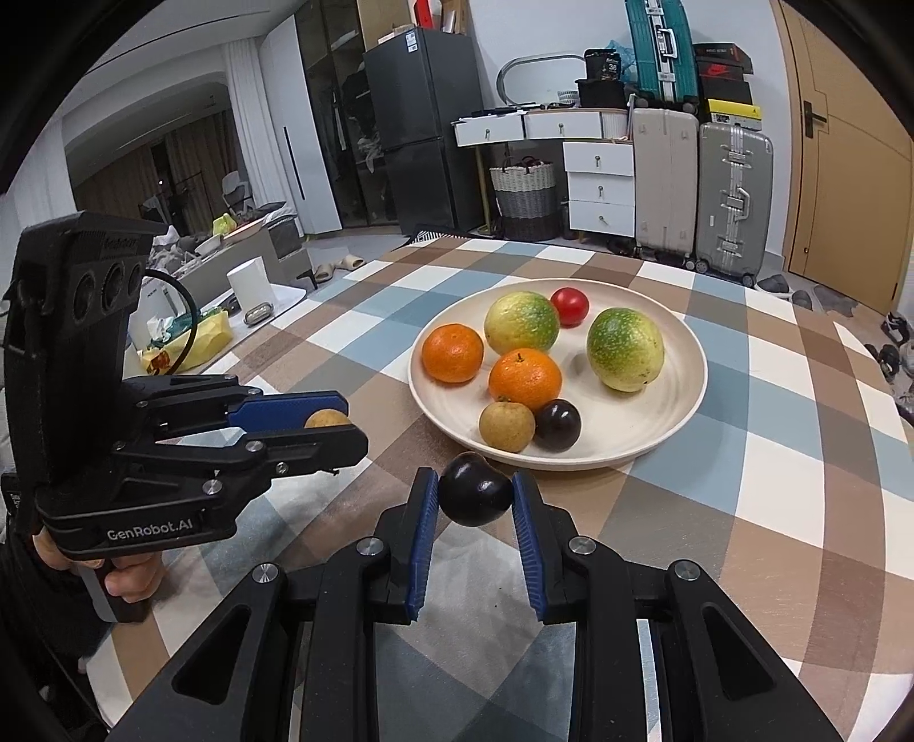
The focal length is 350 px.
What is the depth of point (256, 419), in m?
0.148
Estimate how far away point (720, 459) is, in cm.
16.7
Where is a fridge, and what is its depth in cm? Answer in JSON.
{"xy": [423, 132], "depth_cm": 168.0}
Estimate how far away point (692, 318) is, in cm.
27.6
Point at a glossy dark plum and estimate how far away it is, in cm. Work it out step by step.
Location: (476, 497)
Edge pixels: (443, 469), (501, 515)
Size in the image = √((501 − 443)² + (515 − 469)²) = 74 px
Physical size ≈ 2.6 cm
Depth = focal length × physical size ÷ size in the image = 350 × 2.6 ÷ 74 = 12.3 cm
